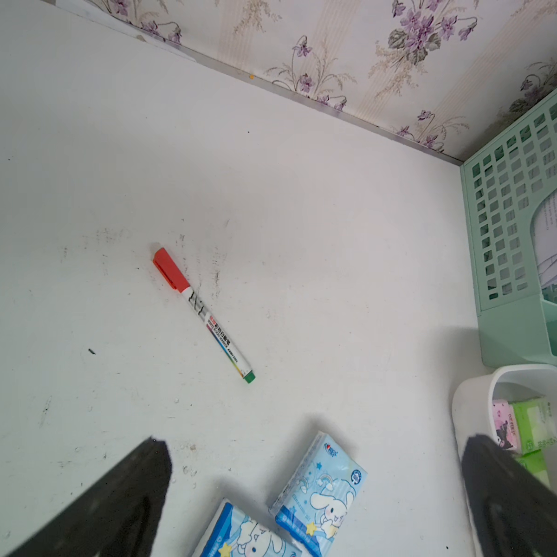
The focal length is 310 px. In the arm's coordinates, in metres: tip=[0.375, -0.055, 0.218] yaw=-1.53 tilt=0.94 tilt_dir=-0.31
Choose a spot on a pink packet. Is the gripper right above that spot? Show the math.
Pink packet: pixel (505, 418)
Where the gripper would land: (218, 426)
Offset right in the image ~ 0.318 m
Offset up in the image ~ 0.001 m
Image right, in the arm's axes = (cos(yaw), sin(yaw)) = (cos(-1.53), sin(-1.53)) = (0.041, -0.999)
Image up, in the arm's axes = (-sin(yaw), cos(yaw)) = (0.999, 0.041)
Move = offset right * image right + offset up * image up = 0.318 * (0.041, -0.999) + 0.001 * (0.999, 0.041) = (0.014, -0.318) m
New position = tip + move = (0.375, -0.055) + (0.014, -0.318) = (0.389, -0.373) m
Length of the move = sqrt(0.014**2 + (-0.318)**2) = 0.318 m
Lined up (within 0.02 m)? 0.318 >= 0.02, so no
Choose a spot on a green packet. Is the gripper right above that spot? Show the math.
Green packet: pixel (533, 412)
Where the gripper would land: (218, 426)
Offset right in the image ~ 0.364 m
Offset up in the image ~ 0.007 m
Image right, in the arm's axes = (cos(yaw), sin(yaw)) = (cos(-1.53), sin(-1.53)) = (0.041, -0.999)
Image up, in the arm's axes = (-sin(yaw), cos(yaw)) = (0.999, 0.041)
Move = offset right * image right + offset up * image up = 0.364 * (0.041, -0.999) + 0.007 * (0.999, 0.041) = (0.022, -0.363) m
New position = tip + move = (0.375, -0.055) + (0.022, -0.363) = (0.397, -0.418) m
Length of the move = sqrt(0.022**2 + (-0.363)**2) = 0.364 m
Lined up (within 0.02 m)? 0.364 >= 0.02, so no
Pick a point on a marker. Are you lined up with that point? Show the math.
Marker: pixel (164, 262)
Where the gripper would land: (218, 426)
Offset right in the image ~ -0.065 m
Offset up in the image ~ 0.131 m
Image right, in the arm's axes = (cos(yaw), sin(yaw)) = (cos(-1.53), sin(-1.53)) = (0.041, -0.999)
Image up, in the arm's axes = (-sin(yaw), cos(yaw)) = (0.999, 0.041)
Move = offset right * image right + offset up * image up = -0.065 * (0.041, -0.999) + 0.131 * (0.999, 0.041) = (0.128, 0.070) m
New position = tip + move = (0.375, -0.055) + (0.128, 0.070) = (0.503, 0.015) m
Length of the move = sqrt(0.128**2 + 0.070**2) = 0.146 m
Lined up (within 0.02 m)? 0.146 >= 0.02, so no
